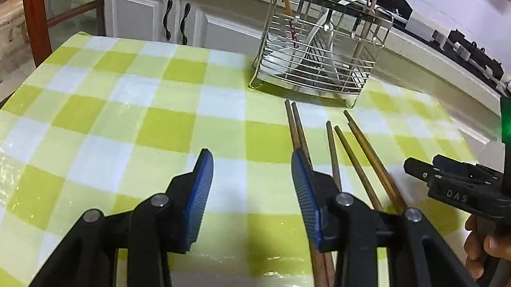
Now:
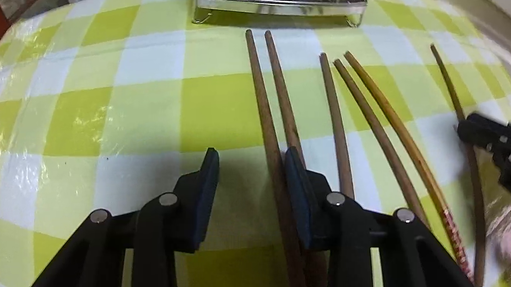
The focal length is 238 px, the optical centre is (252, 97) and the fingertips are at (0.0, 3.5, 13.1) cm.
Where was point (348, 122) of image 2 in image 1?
[340, 162]
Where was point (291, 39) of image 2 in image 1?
[309, 109]
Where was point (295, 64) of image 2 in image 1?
[311, 125]
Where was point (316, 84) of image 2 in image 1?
[323, 138]
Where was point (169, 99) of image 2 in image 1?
[236, 131]
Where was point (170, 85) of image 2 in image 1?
[236, 123]
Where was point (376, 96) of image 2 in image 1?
[364, 148]
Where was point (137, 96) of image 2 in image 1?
[215, 125]
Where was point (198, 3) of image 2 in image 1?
[258, 76]
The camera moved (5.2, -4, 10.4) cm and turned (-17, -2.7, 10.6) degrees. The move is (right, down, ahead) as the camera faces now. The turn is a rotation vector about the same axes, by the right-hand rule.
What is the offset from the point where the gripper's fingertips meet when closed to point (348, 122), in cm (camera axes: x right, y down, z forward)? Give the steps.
Same point in image 1: (340, 162)
Lens distortion: too large to triangulate
Depth ≈ 14.9 cm
Right of the camera ≈ 6.4 cm
Down from the camera ≈ 1.7 cm
From the fingertips = (right, down, depth) - fingertips = (6.4, 1.7, 14.9) - (0.0, 3.5, 13.1) = (6.4, -1.8, 1.8) cm
Between the fingers? no
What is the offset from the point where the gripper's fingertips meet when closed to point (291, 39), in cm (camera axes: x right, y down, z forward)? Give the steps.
Same point in image 1: (309, 109)
Lens distortion: small
Without the rotation = (309, 109) rotated by (17, 2.7, -10.6) degrees = (318, 25)
Parallax in x = 318 - 291 = 27 px
Pixels from centre = 318 - 252 = 66 px
Depth = (focal length × move right - pixels from centre × move ahead) / parallax = (238 × 5.2 - 66 × 10.4) / 27 = (1237.6 - 686.4) / 27 = 551.2 / 27 = 20.4 cm
Right of the camera ≈ 3.5 cm
Down from the camera ≈ -5.2 cm
From the fingertips = (right, down, depth) - fingertips = (3.5, -5.2, 20.4) - (0.0, 3.5, 13.1) = (3.5, -8.7, 7.3) cm
Between the fingers? no
